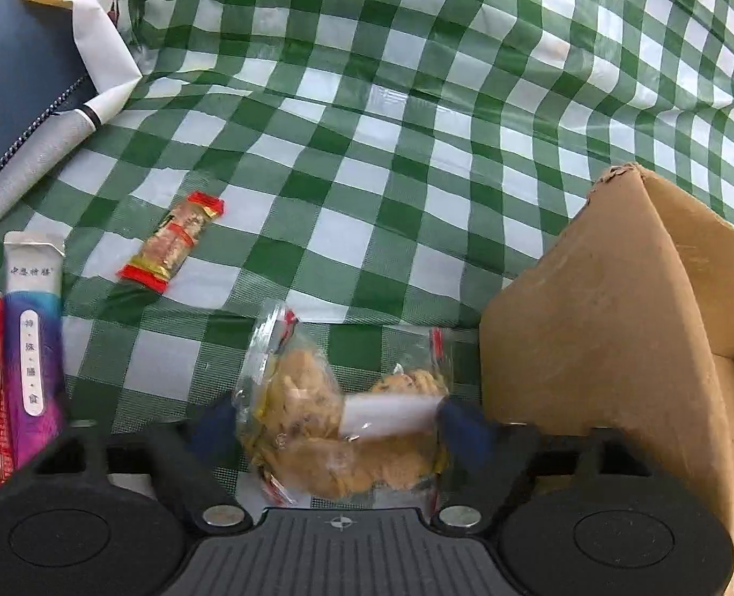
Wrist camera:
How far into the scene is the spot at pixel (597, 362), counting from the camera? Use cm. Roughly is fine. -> The camera is 12 centimeters from the spot at pixel (597, 362).
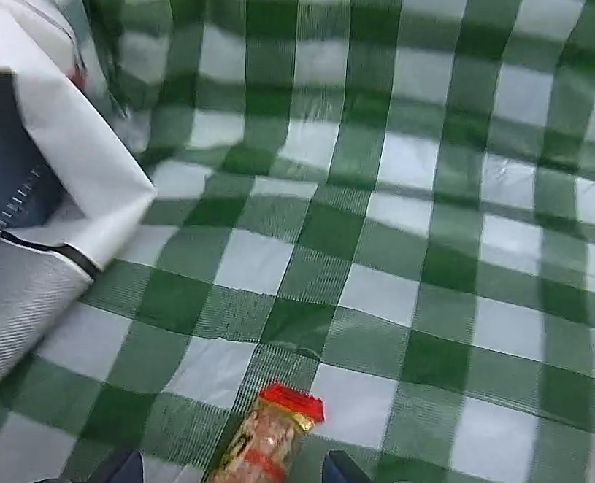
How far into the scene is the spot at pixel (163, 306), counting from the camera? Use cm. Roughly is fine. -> The camera is 21 centimeters from the spot at pixel (163, 306).
